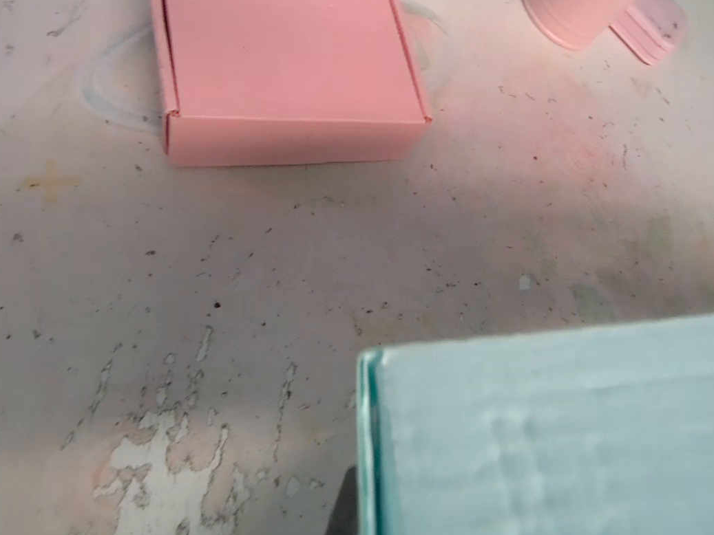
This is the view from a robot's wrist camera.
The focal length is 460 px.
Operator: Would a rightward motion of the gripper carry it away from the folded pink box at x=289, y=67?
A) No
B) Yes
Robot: B) Yes
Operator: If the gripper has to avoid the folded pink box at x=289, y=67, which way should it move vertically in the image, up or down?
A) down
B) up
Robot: A) down
